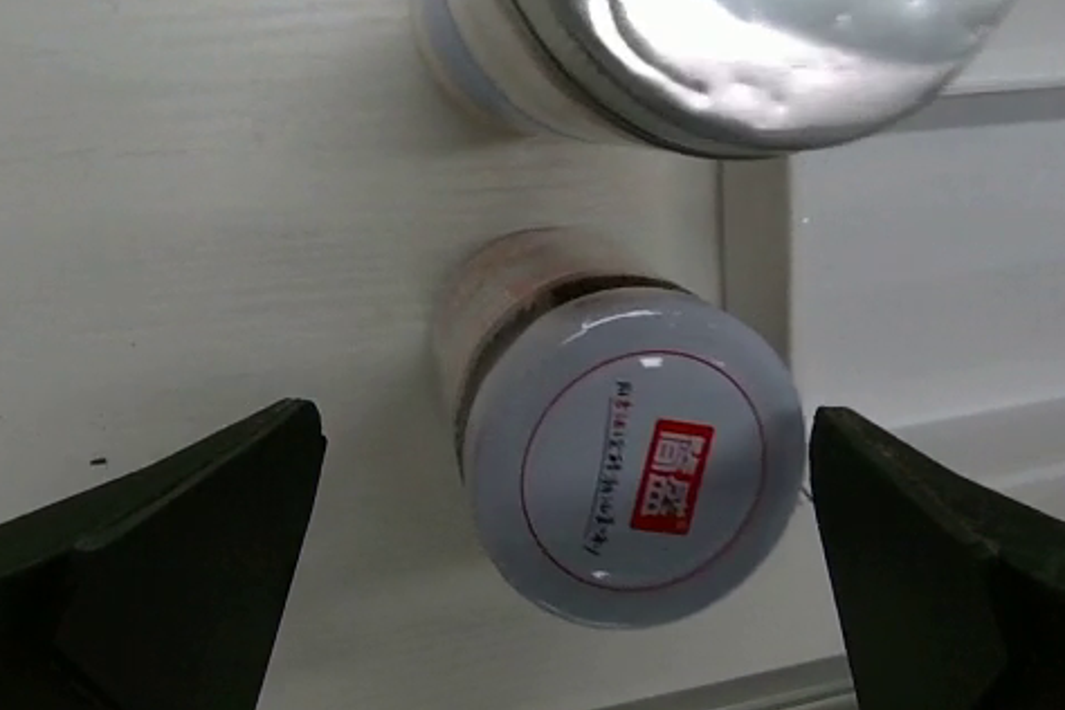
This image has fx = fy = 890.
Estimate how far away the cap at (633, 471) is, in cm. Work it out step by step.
Actual size ≈ 6.1 cm
Edges: (633, 288), (633, 625)
Size in the image = 625 - 288 = 337 px
Depth = focal length × actual size / size in the image = 890 × 6.1 / 337 = 16.1 cm
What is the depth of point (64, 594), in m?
0.08
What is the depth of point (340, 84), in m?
0.21
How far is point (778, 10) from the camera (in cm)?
8.5
